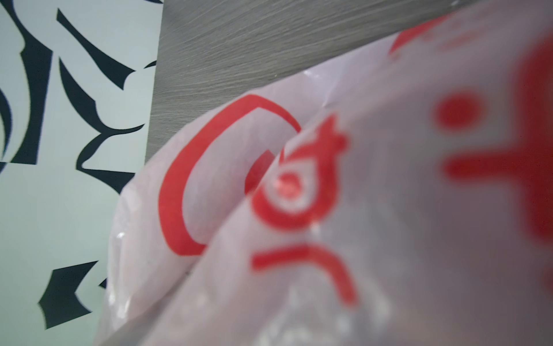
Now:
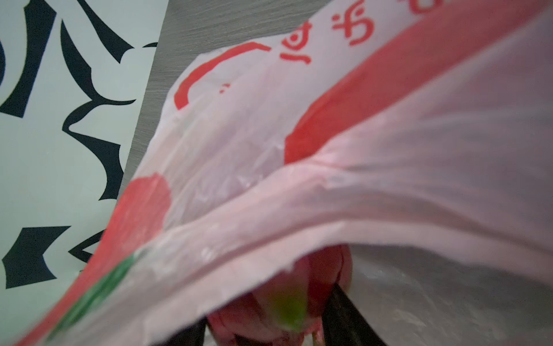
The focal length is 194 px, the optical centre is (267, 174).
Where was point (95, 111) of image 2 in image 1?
[105, 143]
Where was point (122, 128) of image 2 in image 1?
[132, 155]
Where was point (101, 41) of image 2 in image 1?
[101, 71]
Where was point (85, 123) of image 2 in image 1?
[97, 157]
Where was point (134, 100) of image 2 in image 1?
[142, 125]
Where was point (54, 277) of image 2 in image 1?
[89, 311]
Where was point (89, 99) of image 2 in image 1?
[98, 133]
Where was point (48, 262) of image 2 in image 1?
[81, 299]
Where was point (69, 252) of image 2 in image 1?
[99, 285]
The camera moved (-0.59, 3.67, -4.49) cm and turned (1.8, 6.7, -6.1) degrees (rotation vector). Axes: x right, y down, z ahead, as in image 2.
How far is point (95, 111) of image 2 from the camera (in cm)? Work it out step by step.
Same point in image 1: (105, 143)
Lens distortion: small
With the camera's turn undone = (105, 143) rotated by (-1.8, -6.7, 6.1) degrees = (68, 126)
Parallax in x = 68 - 95 = -27 px
Pixels from centre = 68 - 267 = -199 px
Depth = (focal length × move right - pixels from centre × move ahead) / parallax = (194 × (-0.59) - (-199) × (-4.49)) / (-27) = (-114.46 - 893.51) / (-27) = -1007.97 / (-27) = 37.3 cm
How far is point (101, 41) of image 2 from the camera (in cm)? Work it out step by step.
Same point in image 1: (101, 71)
Lens distortion: small, but non-square pixels can throw off triangulation
Depth by eye ≈ 35.5 cm
